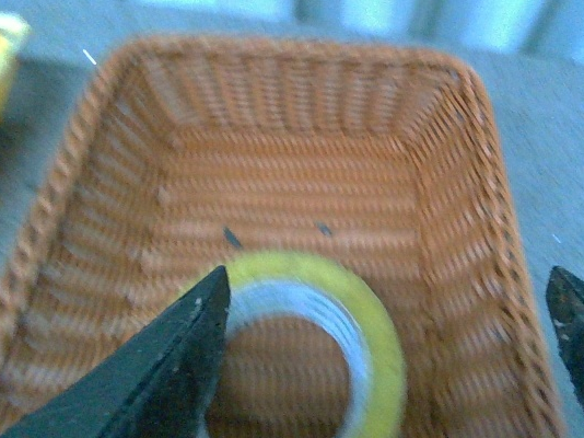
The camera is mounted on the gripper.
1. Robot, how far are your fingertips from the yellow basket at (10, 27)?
35.6 cm.
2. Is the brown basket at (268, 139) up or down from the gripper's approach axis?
Down.
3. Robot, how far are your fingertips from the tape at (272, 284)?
14.8 cm.
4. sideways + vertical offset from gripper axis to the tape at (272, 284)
4.7 cm left, then 9.7 cm down.
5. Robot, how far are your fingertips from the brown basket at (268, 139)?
21.4 cm.
